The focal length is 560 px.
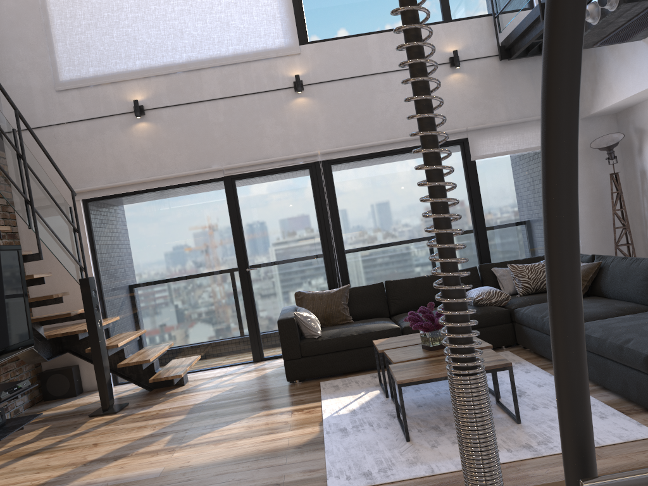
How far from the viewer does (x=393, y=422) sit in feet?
11.5

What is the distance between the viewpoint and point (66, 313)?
16.0ft

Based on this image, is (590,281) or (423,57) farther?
(590,281)

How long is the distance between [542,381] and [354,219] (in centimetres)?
288

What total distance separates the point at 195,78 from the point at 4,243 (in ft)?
8.47

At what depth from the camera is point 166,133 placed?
601 centimetres

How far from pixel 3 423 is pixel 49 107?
3643 millimetres

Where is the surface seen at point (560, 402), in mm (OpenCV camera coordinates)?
(84, 54, 199)

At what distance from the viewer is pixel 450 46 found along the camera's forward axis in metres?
6.06

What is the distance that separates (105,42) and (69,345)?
3188 millimetres

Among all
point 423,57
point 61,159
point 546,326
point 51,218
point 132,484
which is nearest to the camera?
point 423,57

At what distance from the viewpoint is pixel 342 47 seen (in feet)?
19.8

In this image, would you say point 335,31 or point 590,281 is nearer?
point 590,281

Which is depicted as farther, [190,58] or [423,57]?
[190,58]

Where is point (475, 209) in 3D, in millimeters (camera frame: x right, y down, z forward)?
(1661, -459, 6150)

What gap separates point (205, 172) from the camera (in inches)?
236

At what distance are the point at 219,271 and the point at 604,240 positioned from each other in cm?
422

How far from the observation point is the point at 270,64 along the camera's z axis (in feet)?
19.8

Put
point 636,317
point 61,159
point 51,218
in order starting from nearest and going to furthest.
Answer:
point 636,317 → point 51,218 → point 61,159

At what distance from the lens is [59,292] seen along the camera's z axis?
6006 millimetres

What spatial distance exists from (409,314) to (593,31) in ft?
8.83

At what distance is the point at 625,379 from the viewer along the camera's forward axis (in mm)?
3171

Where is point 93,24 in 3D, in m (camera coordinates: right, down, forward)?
(-2.45, -2.41, 5.96)
